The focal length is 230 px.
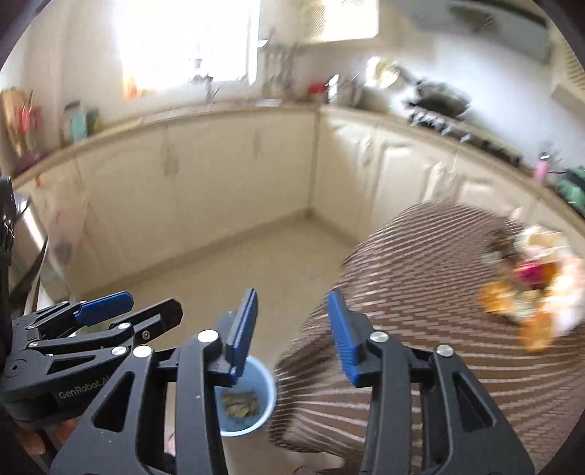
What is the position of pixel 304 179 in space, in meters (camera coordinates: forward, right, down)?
(1.409, 0.089, -0.372)

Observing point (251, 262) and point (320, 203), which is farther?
point (320, 203)

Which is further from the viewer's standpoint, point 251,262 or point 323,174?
point 323,174

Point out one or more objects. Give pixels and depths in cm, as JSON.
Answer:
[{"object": "brown striped tablecloth", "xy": [421, 292], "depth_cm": 17.4}, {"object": "cluttered counter", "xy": [205, 113], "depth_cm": 82.6}]

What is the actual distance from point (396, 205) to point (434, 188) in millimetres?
230

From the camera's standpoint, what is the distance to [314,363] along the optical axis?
244 mm

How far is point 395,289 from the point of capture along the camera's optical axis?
7.10 inches

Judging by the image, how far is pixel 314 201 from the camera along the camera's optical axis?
5.002 ft

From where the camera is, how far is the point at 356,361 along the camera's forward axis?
6.8cm

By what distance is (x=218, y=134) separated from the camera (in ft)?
3.017

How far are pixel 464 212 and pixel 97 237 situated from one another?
1.283 metres

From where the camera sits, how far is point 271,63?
1343mm

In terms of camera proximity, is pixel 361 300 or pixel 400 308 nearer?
pixel 400 308

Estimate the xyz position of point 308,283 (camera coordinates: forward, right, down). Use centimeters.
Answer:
(112.3, 9.1, 23.0)

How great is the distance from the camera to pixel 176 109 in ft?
3.685

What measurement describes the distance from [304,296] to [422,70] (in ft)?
5.297

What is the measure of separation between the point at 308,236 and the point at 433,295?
128.8cm

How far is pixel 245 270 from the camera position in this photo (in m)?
1.175
